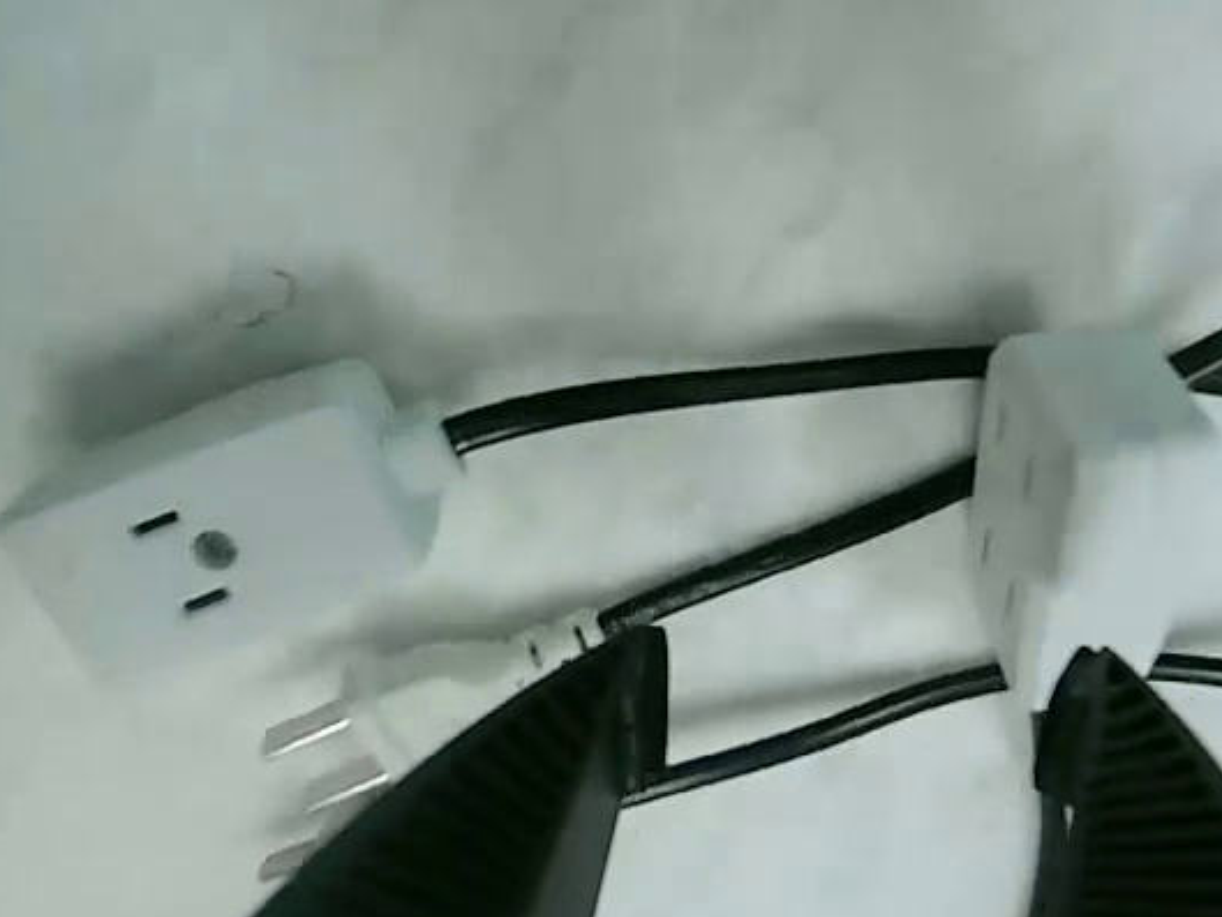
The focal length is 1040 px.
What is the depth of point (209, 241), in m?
0.139
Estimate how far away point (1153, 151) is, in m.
0.149
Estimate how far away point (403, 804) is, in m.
0.099
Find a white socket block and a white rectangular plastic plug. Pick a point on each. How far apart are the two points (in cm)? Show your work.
White socket block: at (1091, 423), depth ≈ 12.7 cm
White rectangular plastic plug: at (255, 511), depth ≈ 13.3 cm
Difference across the image ≈ 10.5 cm
Depth difference = 13.3 − 12.7 = 0.6 cm
Distance = √(difference across the image² + depth difference²) = √(10.5² + 0.6²) = 10.5 cm
